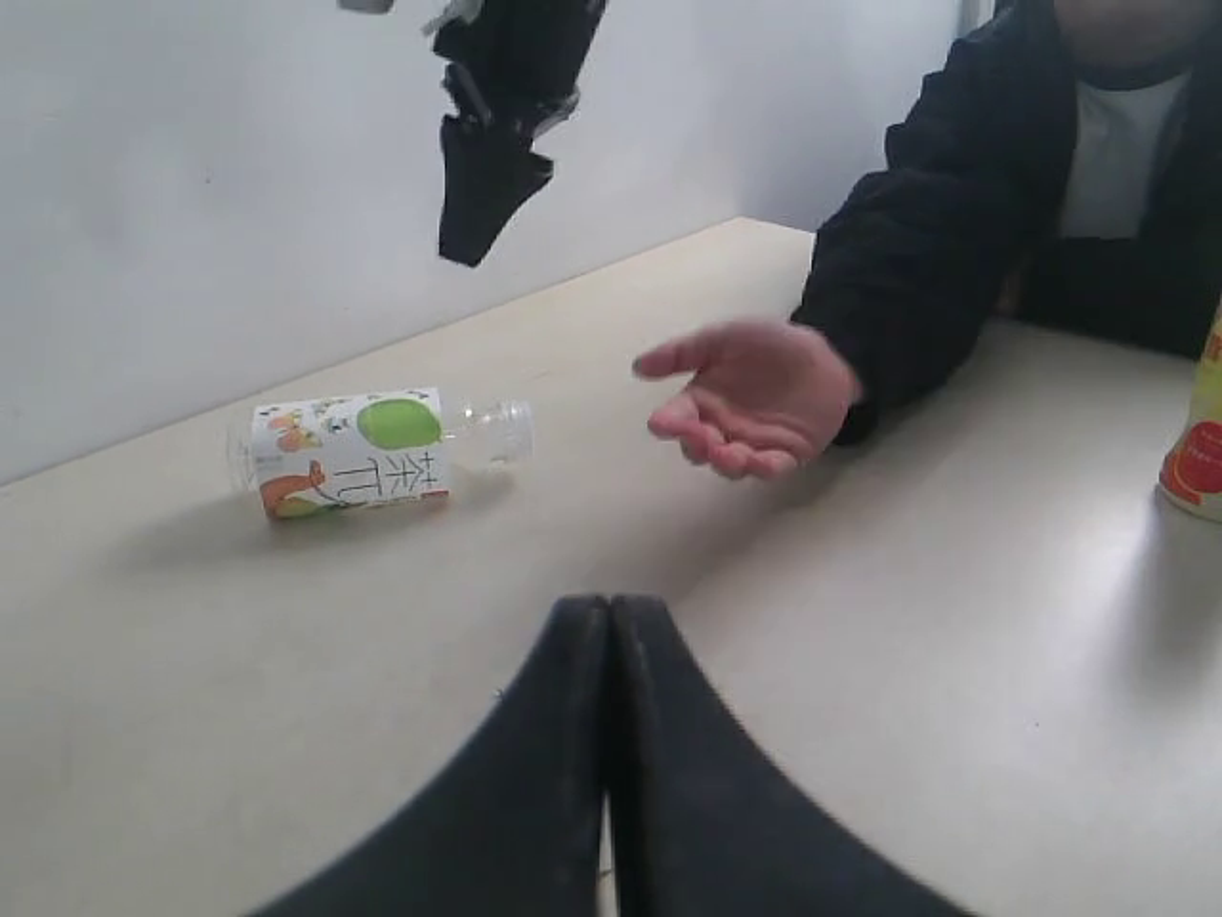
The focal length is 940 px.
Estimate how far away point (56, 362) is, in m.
0.635
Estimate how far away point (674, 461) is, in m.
0.635
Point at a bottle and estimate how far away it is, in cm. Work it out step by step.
Position in the image: (384, 447)
Edge pixels: (231, 468), (532, 425)
Span in pixels = sqrt((532 - 231)**2 + (468 - 425)**2) = 304 px
Physical span ~ 18.7 cm
Depth = focal length * physical span / span in pixels = 940 * 18.7 / 304 = 57.8 cm
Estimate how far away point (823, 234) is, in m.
0.709
